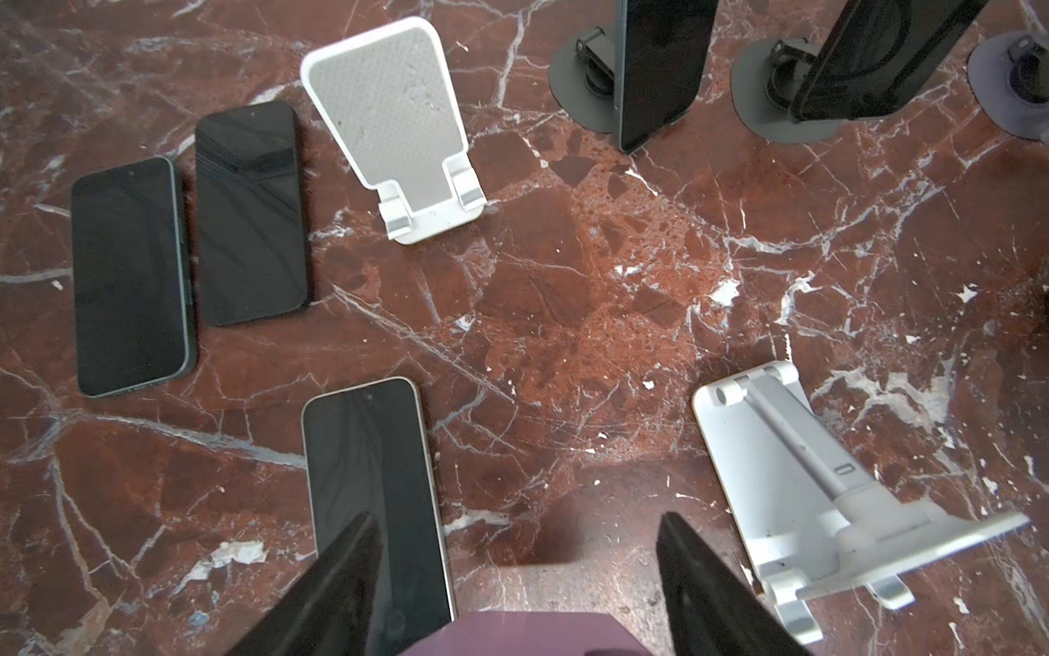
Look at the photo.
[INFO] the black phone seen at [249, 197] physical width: 7.1 centimetres
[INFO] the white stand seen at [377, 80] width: 6.5 centimetres
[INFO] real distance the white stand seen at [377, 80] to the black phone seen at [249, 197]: 14.3 centimetres
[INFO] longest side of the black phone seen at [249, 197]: 14.7 centimetres
